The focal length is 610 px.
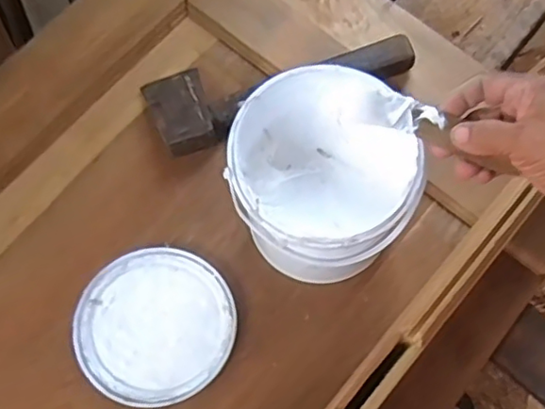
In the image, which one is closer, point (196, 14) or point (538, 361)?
point (538, 361)

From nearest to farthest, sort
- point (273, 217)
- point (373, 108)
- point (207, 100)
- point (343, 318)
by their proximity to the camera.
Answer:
1. point (373, 108)
2. point (273, 217)
3. point (343, 318)
4. point (207, 100)

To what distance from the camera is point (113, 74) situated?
811mm

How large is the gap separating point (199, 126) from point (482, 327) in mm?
422

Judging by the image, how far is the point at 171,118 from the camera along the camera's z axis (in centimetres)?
76.3

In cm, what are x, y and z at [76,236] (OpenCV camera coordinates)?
(-22.6, 3.9, 75.3)

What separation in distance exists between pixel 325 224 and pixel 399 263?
0.140 metres

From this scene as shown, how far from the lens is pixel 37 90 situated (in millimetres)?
807

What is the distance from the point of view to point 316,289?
70.8 centimetres

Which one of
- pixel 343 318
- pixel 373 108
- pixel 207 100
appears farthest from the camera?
pixel 207 100

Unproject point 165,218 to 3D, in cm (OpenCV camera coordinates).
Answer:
(-12.5, 1.8, 75.3)

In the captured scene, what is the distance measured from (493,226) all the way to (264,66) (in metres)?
0.373

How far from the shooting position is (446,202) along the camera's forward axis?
745 mm

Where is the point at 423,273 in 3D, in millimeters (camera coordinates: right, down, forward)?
(183, 84, 717)

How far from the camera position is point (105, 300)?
2.353 ft

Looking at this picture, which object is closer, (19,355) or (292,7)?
(19,355)

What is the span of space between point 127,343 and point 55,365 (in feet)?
0.264

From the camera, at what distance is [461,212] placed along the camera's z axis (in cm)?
74.0

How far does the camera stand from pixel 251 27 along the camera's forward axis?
0.821 m

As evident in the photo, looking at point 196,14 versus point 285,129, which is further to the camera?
point 196,14

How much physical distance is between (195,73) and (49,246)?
0.903 ft

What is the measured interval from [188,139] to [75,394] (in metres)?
0.314

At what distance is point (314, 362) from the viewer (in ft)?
2.304
